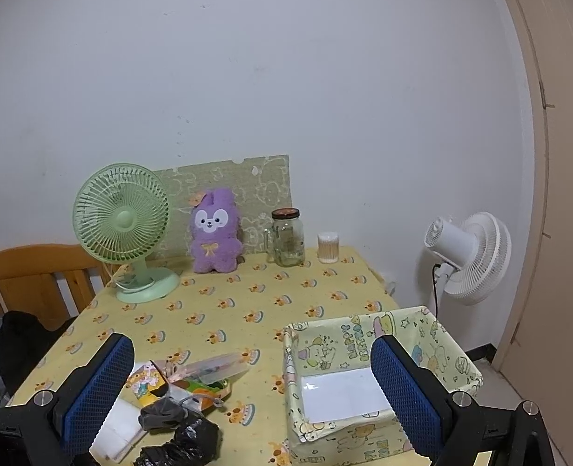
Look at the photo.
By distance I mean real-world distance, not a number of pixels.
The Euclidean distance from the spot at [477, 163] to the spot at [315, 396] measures 0.968 m.
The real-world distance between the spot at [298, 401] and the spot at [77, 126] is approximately 0.922 m.
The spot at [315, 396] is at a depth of 0.320 m.
